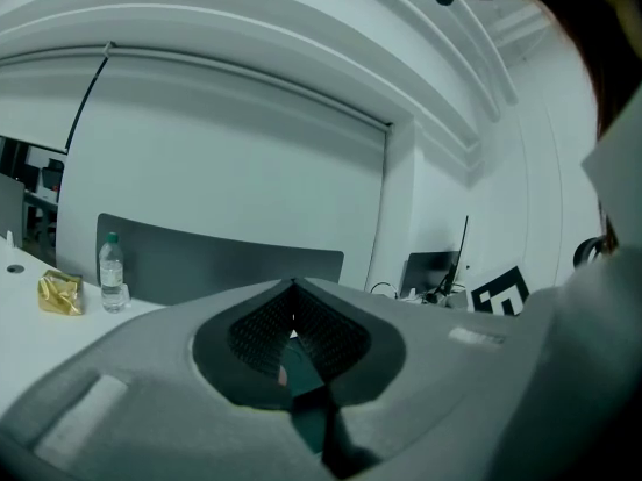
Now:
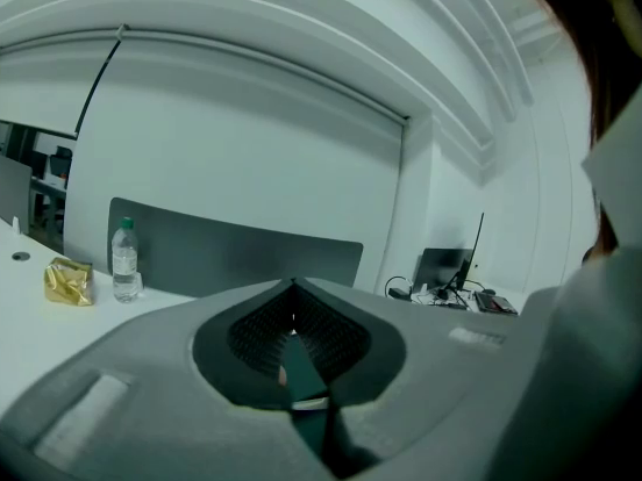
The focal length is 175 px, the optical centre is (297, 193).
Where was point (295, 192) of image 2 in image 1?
[279, 202]
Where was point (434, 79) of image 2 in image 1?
[415, 86]
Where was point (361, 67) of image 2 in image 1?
[340, 78]
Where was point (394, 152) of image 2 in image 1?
[378, 159]
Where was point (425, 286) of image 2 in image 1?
[413, 290]
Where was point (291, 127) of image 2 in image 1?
[273, 139]
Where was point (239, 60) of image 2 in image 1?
[221, 76]
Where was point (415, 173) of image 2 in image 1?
[399, 179]
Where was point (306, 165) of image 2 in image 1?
[289, 176]
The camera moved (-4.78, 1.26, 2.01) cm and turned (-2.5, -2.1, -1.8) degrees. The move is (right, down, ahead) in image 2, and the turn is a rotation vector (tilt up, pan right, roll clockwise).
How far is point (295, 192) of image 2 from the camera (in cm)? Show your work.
Same point in image 1: (279, 202)
Lens distortion: small
Corrected for the turn = (279, 202) rotated by (2.5, 2.1, 1.8) degrees = (285, 194)
Parallax in x = 285 − 295 = -10 px
Pixels from centre = 285 − 297 = -12 px
Depth = (focal length × move right − pixels from centre × move ahead) ÷ parallax = (175 × (-4.78) − (-12) × 2.01) ÷ (-10) = (-836.5 − (-24.12)) ÷ (-10) = -812.38 ÷ (-10) = 81.2 cm
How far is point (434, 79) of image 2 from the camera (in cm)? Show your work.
Same point in image 1: (415, 86)
Lens distortion: too large to triangulate
Estimated depth ≈ 82.7 cm
